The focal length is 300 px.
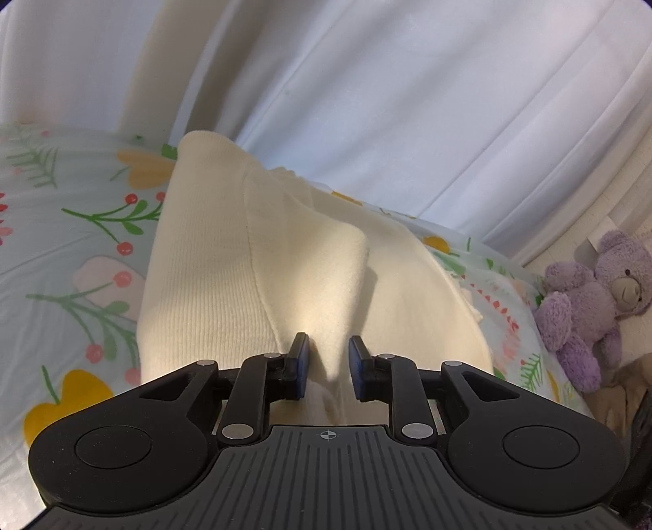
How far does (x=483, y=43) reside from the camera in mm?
271

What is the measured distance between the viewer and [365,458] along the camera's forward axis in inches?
2.07

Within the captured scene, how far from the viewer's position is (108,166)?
0.206 m

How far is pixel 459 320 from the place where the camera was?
284 millimetres

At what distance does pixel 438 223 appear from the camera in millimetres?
550

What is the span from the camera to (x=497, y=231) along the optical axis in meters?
0.594

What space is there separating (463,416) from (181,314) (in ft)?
0.392

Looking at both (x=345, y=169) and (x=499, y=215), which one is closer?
(x=345, y=169)

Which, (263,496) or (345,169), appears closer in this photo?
(263,496)

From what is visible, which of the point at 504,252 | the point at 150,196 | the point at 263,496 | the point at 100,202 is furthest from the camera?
the point at 504,252

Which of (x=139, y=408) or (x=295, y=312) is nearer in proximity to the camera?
(x=139, y=408)

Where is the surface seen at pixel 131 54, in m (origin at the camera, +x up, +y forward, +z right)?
(0.201, 0.185, -0.182)

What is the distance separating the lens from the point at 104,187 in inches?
7.68

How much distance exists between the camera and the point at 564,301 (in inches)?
16.68

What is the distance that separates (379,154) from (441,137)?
0.322ft

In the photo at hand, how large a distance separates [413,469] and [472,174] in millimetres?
518

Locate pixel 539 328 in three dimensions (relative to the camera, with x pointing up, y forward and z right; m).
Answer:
(-0.106, 0.450, 0.384)

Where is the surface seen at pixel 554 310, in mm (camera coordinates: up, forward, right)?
(-69, 418, 393)

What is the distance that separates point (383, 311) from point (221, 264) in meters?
0.138

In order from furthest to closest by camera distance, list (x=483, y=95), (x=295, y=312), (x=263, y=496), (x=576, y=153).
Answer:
1. (x=576, y=153)
2. (x=483, y=95)
3. (x=295, y=312)
4. (x=263, y=496)

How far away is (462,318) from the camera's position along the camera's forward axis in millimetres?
287

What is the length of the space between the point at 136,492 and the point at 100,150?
0.291 m

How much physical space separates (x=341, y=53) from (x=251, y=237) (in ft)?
0.793
